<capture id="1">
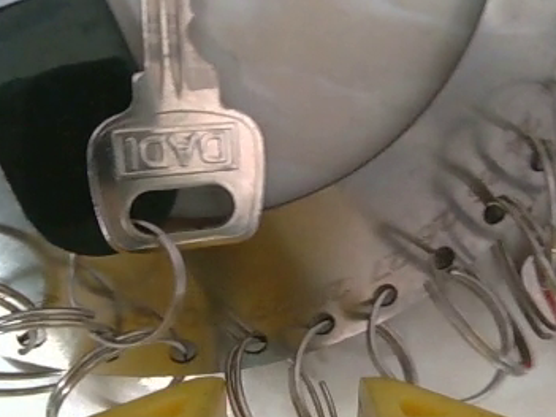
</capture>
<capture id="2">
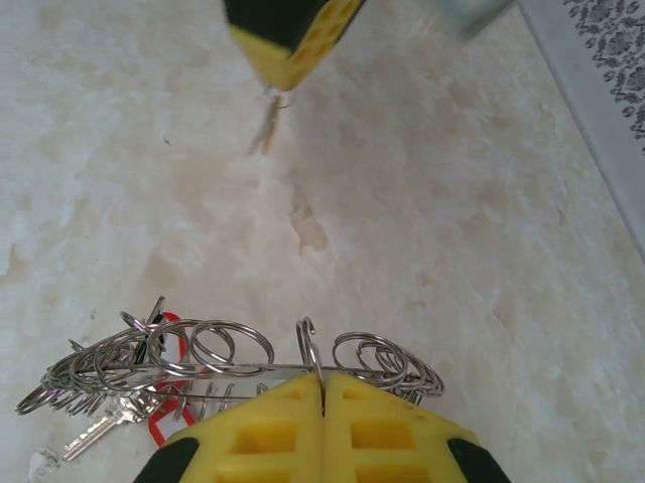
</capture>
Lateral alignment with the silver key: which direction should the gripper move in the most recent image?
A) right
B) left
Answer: B)
